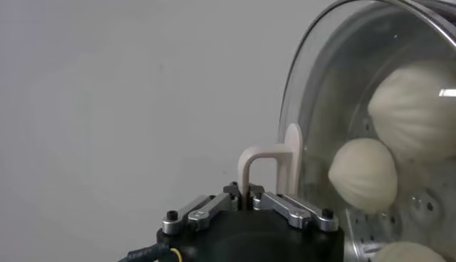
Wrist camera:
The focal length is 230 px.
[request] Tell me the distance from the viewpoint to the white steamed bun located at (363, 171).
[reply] ~24 cm
